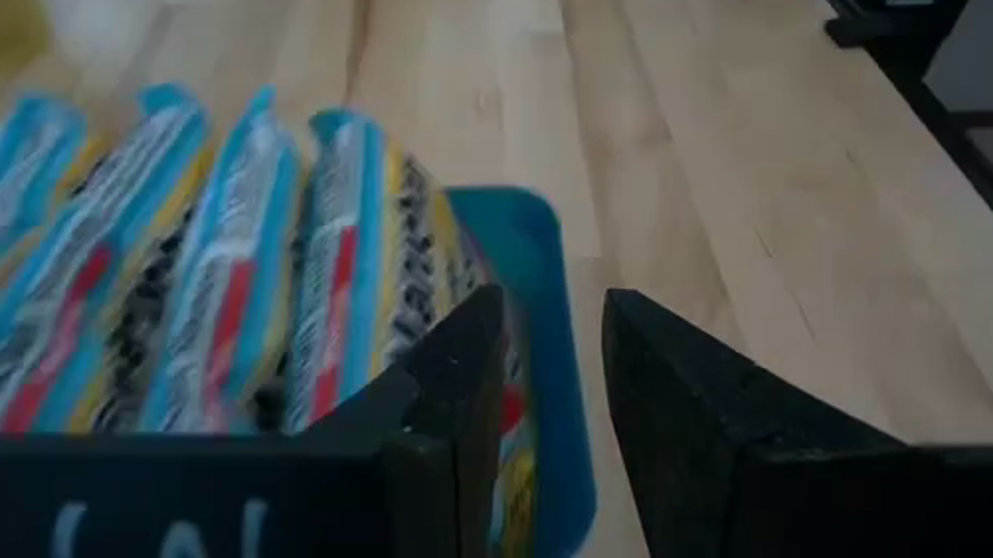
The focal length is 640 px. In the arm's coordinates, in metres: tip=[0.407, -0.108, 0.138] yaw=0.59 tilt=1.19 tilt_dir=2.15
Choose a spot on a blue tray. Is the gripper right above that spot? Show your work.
Blue tray: pixel (509, 220)
Spot straight below the gripper: (535, 529)
Gap right in the picture: about -0.006 m
Gap up in the picture: about 0.097 m
Picture right, in the arm's axes = (cos(yaw), sin(yaw)) = (cos(0.59), sin(0.59)) = (0.831, 0.556)
Picture up, in the arm's axes = (-sin(yaw), cos(yaw)) = (-0.556, 0.831)
Move = gap right * picture right + gap up * picture up = -0.006 * (0.831, 0.556) + 0.097 * (-0.556, 0.831) = (-0.059, 0.077) m
Goal = tip + move = (0.407, -0.108) + (-0.059, 0.077) = (0.348, -0.031) m
Distance to move = sqrt((-0.059)^2 + 0.077^2) = 0.097 m
Lined up (within 0.02 m)? 0.097 >= 0.02, so no
